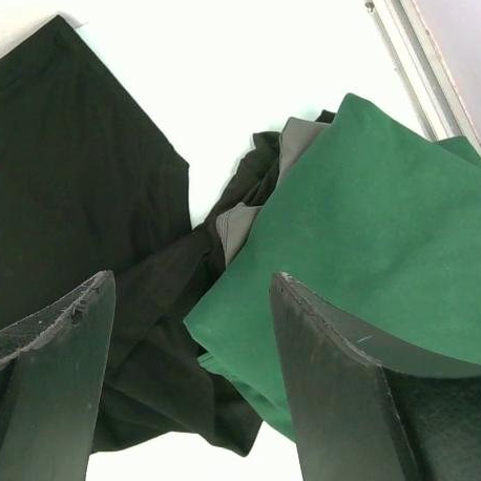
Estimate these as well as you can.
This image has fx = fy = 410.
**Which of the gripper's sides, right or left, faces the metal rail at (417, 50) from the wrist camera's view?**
right

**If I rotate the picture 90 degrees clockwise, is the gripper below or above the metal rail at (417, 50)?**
above

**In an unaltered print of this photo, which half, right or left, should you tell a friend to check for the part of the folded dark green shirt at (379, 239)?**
right

